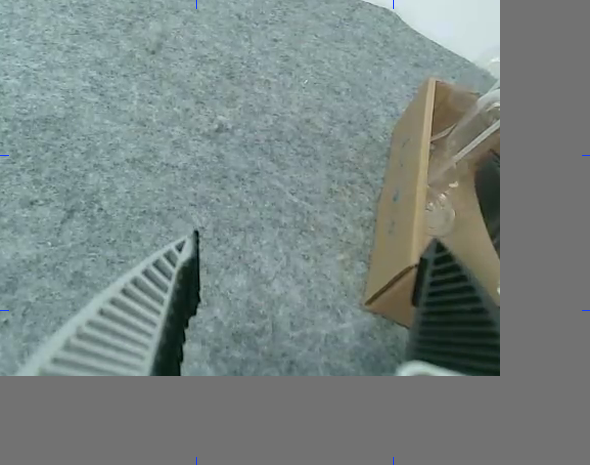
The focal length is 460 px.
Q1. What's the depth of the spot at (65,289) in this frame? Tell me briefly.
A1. Estimated at 0.224 metres.

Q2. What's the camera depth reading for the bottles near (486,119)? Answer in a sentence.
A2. It's about 0.260 metres away.

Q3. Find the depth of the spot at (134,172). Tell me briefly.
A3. 0.270 metres.

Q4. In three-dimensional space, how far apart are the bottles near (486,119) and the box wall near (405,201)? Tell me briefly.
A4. ~0.067 metres

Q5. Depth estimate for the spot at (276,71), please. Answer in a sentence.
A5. It's 0.358 metres away.

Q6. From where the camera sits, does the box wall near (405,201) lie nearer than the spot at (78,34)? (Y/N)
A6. Y

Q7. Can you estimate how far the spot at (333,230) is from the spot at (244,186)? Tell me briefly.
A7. Straight line: 0.060 metres.

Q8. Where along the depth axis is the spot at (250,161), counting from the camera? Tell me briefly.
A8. Somewhere near 0.296 metres.

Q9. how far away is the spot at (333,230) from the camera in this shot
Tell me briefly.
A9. Somewhere near 0.280 metres.

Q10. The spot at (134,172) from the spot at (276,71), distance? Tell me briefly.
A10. Approximately 0.149 metres.

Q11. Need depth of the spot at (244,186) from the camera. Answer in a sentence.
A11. The spot at (244,186) sits about 0.283 metres away.

